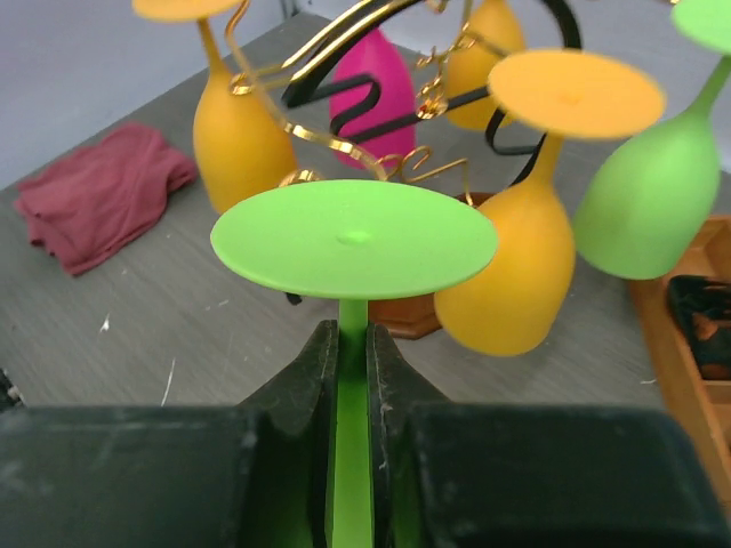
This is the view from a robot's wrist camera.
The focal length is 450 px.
Looking at this photo, is the surface at (238, 298) or the surface at (632, 123) farther from where the picture was taken? Use a full sentence.
Comparing the surface at (632, 123) and the surface at (238, 298), the more distant object is the surface at (238, 298).
which is nearer, the surface at (127, 64) or the surface at (524, 193)
Use a full sentence.
Of the surface at (524, 193) and the surface at (127, 64), the one nearer the lens is the surface at (524, 193).
When you look at this photo, can you tell me which of the two, the surface at (247, 456) or the surface at (147, 112), is positioned farther away from the camera that took it? Use a full sentence.
Between the surface at (247, 456) and the surface at (147, 112), the object deeper in the scene is the surface at (147, 112).
Camera distance of the surface at (142, 46)? Use a full sentence.
By my estimate, the surface at (142, 46) is 70.9 centimetres from the camera.
How far off is the surface at (632, 123) from the surface at (147, 112)? Use a full sentence.
The real-world distance between the surface at (147, 112) and the surface at (632, 123) is approximately 70.6 centimetres.
How far off is the surface at (127, 64) from the surface at (524, 193)? Reply in plain English.
Straight-line distance, the surface at (524, 193) to the surface at (127, 64): 71.5 centimetres.
